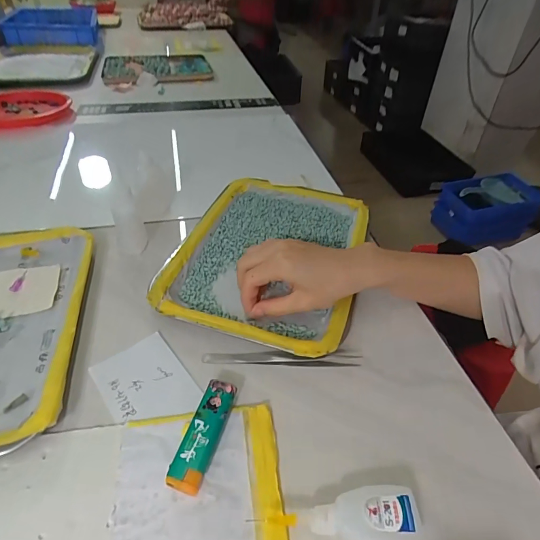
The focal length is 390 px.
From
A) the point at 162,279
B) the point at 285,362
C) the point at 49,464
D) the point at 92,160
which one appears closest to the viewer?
the point at 49,464

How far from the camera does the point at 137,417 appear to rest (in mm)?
296

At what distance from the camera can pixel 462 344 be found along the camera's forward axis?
0.704 m

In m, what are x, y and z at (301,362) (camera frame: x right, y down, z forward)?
(0.027, 0.080, 0.334)

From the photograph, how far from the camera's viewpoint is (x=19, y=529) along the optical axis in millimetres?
238

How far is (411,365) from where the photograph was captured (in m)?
0.338

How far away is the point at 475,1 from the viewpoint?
1.781 meters

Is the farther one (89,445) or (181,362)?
(181,362)

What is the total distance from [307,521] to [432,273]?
0.760 feet

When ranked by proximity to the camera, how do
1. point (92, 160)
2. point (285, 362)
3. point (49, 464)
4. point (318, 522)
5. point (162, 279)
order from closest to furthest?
point (318, 522)
point (49, 464)
point (285, 362)
point (162, 279)
point (92, 160)

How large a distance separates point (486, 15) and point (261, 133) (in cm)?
164.3

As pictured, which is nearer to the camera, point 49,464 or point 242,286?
point 49,464

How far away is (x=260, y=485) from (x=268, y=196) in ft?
1.179

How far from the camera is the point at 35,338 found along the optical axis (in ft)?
1.141

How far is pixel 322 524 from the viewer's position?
9.25 inches

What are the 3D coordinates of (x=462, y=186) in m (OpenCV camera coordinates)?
(0.969, -0.422, 1.943)

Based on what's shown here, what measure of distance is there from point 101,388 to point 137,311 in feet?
0.285

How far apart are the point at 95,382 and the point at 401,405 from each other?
250mm

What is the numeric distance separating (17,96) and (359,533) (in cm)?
98.2

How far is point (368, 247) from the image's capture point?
1.193 ft

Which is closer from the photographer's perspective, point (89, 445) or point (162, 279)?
point (89, 445)

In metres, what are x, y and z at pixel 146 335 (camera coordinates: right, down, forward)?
(-0.114, 0.061, 0.358)

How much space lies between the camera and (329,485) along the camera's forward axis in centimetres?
26.4
